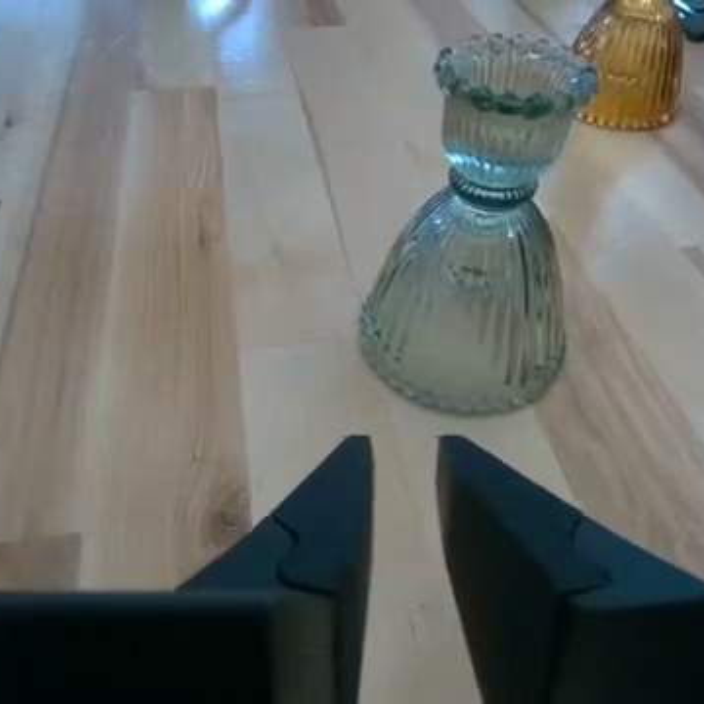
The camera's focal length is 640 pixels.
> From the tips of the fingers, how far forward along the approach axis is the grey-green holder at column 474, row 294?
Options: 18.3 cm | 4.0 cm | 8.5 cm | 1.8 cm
8.5 cm
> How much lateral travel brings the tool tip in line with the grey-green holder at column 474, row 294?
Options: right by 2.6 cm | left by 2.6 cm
right by 2.6 cm
